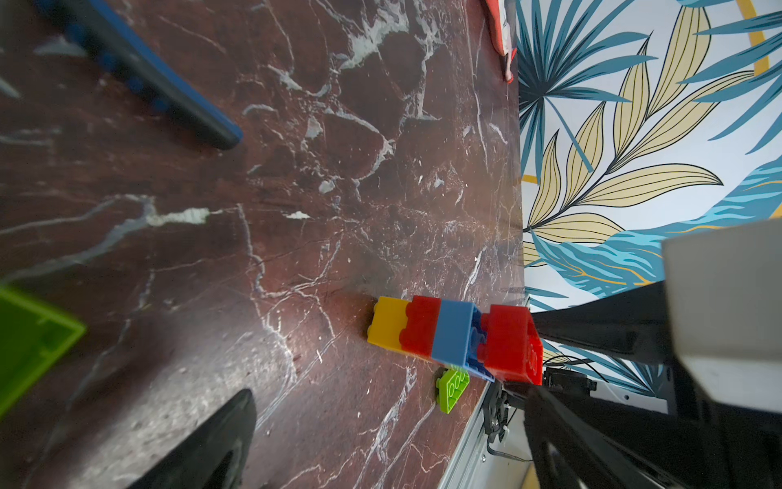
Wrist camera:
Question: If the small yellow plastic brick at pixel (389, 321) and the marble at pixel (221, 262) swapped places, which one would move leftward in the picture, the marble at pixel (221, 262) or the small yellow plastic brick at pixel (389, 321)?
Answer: the small yellow plastic brick

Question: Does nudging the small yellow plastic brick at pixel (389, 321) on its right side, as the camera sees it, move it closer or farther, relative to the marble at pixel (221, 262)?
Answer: closer

